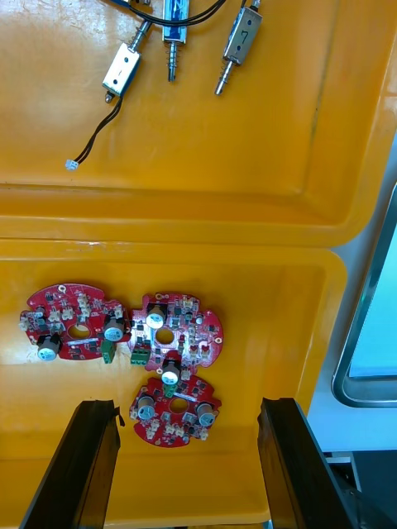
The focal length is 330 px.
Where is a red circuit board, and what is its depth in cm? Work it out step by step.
Pixel: (165, 426)
Opposite edges: (130, 414), (218, 409)
Span in pixels = √((218 - 130)² + (414 - 409)²) = 88 px
Physical span ≈ 9.2 cm
Depth = focal length × physical span / span in pixels = 330 × 9.2 / 88 = 34.5 cm
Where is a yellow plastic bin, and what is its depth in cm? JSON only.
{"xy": [277, 322], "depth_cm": 30.5}
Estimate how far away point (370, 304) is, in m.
0.30
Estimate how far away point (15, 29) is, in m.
0.21
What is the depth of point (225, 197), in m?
0.26
